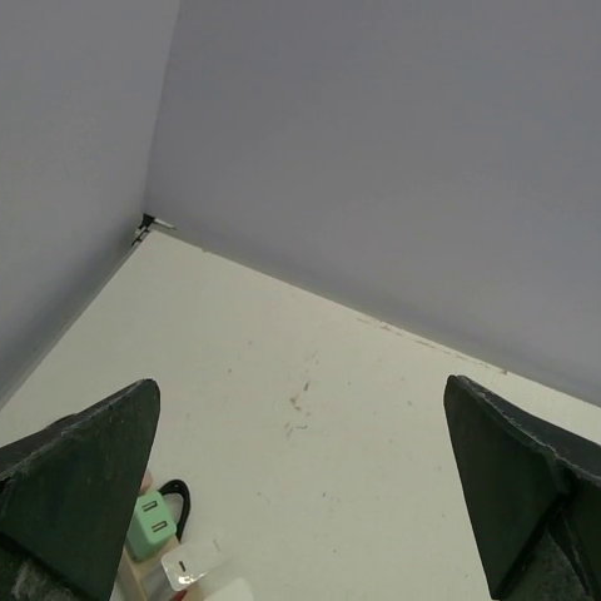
Query: How far ahead along the tool axis is the teal plug @ (153, 526) from the TCP? Answer in centimeters. Reply in plain English.
Result: The remaining forward travel before the fingers are even with the teal plug @ (153, 526) is 4.4 centimeters.
Query: Left or right of the gripper: the teal plug @ (153, 526)? Reply in plain English.
Result: To bring the tool in line with the teal plug @ (153, 526), nudge it left.
